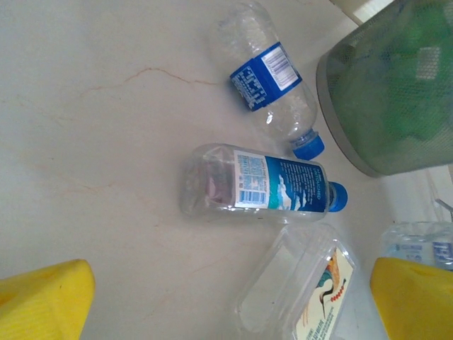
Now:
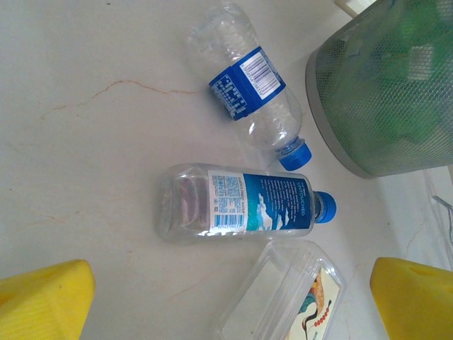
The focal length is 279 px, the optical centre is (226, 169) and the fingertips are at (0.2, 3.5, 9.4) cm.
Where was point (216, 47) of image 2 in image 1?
[239, 40]
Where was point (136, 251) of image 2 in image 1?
[162, 225]
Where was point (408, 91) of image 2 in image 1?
[416, 89]
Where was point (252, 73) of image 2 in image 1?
[272, 66]
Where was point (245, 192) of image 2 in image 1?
[267, 172]
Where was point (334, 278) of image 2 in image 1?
[348, 260]
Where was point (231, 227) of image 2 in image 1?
[254, 204]
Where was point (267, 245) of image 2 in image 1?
[281, 230]
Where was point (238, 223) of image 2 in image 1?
[261, 200]
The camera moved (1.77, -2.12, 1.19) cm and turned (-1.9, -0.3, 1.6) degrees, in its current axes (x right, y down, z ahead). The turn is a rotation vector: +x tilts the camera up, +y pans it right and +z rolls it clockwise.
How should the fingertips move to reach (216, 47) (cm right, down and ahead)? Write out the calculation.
In image 1: (239, 40)
Lens distortion: small
With the camera's turn undone = (239, 40) rotated by (1.9, 0.3, -1.6) degrees = (237, 28)
Disparity in x = 237 − 216 = 21 px
Pixels from centre = 237 − 226 = 11 px
Depth = (focal length × move right − pixels from centre × move ahead) / disparity = (279 × 1.77 − 11 × 1.19) / 21 = (493.83 − 13.09) / 21 = 480.74 / 21 = 22.9 cm
Right of the camera = (x − centre x) × depth / focal length = (216 − 226) × 22.9 / 279 = -0.8 cm
Down from the camera = (y − centre y) × depth / focal length = (47 − 169) × 22.9 / 279 = -10.0 cm
Offset = (right, down, depth) − fingertips = (-0.8, -10.0, 22.9) − (0.2, 3.5, 9.4) = (-1.0, -13.5, 13.5) cm
If I closed now, would that point be between the fingertips? no
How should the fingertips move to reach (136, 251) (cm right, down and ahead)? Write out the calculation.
In image 1: (162, 225)
Lens distortion: small
With the camera's turn undone = (162, 225) rotated by (1.9, 0.3, -1.6) degrees = (165, 217)
Disparity in y = 217 − 251 = -34 px
Pixels from centre = 217 − 169 = 48 px
Depth = (focal length × move down − pixels from centre × move ahead) / disparity = (279 × (-2.12) − 48 × 1.19) / (-34) = (-591.48 − 57.12) / (-34) = -648.6 / (-34) = 19.1 cm
Right of the camera = (x − centre x) × depth / focal length = (136 − 226) × 19.1 / 279 = -6.2 cm
Down from the camera = (y − centre y) × depth / focal length = (251 − 169) × 19.1 / 279 = 5.6 cm
Offset = (right, down, depth) − fingertips = (-6.2, 5.6, 19.1) − (0.2, 3.5, 9.4) = (-6.4, 2.1, 9.7) cm
If I closed now, would that point be between the fingertips? no
